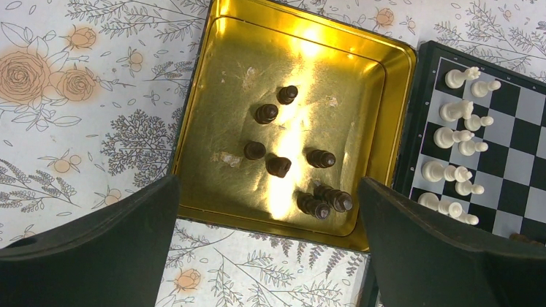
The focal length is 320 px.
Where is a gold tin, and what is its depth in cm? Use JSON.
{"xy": [274, 47], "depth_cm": 27.9}
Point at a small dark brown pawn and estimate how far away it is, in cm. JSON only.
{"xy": [265, 115], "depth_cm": 26.3}
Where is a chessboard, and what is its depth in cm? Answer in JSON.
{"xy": [528, 169], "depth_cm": 31.1}
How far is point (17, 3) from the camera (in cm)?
24.8
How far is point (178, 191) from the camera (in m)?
0.15
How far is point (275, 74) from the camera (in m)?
0.28
